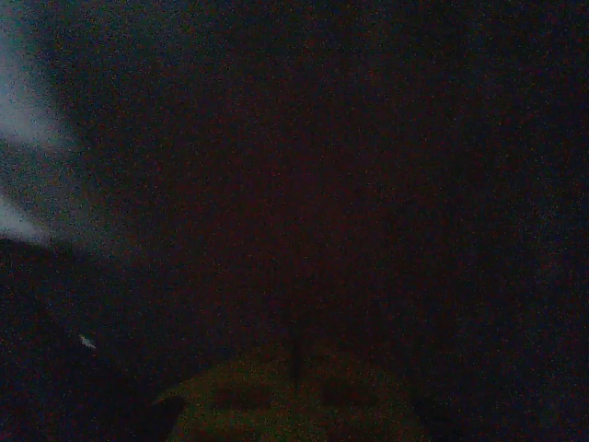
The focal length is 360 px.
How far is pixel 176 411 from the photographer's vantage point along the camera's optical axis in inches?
2.38

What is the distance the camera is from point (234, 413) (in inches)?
2.38

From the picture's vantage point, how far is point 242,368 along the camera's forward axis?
0.075m

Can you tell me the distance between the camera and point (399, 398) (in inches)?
2.47

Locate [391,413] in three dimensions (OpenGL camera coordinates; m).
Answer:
(0.017, -0.032, -0.059)

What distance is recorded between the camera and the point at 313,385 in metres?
0.068

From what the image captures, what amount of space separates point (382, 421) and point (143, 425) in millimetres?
39

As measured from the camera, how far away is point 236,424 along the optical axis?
0.059 meters

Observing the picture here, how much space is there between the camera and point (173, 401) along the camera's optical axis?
63 mm

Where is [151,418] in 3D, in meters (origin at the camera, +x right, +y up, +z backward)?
(-0.023, -0.032, -0.059)

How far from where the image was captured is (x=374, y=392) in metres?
0.068

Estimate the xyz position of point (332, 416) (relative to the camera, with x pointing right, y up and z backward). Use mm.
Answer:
(7, -33, -60)

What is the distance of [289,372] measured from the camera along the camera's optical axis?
2.86 inches
